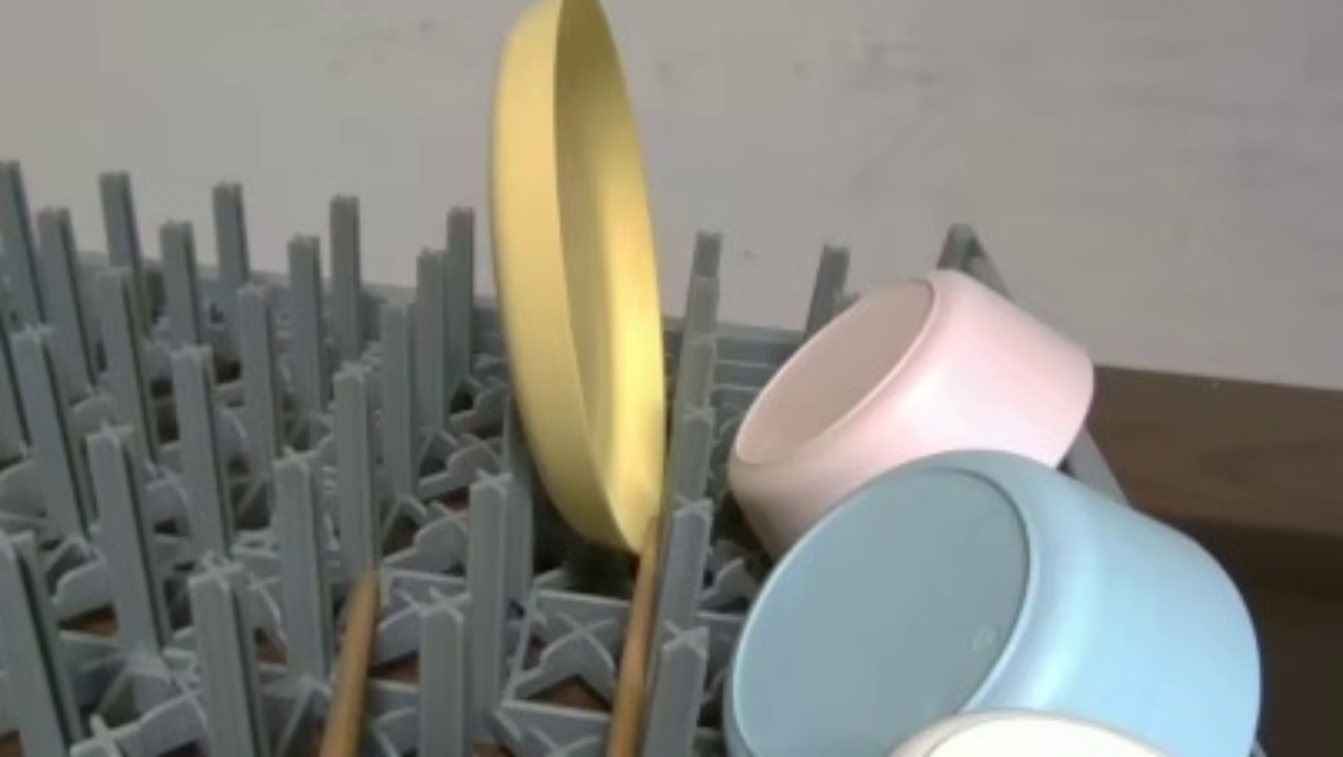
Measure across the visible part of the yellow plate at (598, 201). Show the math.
True size ≈ 15.5 cm
Edges: (542, 2), (610, 545)
Size in the image = √((610 - 542)² + (545 - 2)²) = 547 px
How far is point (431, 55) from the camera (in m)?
0.552
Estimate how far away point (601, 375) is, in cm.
39.1
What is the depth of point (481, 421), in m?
0.459
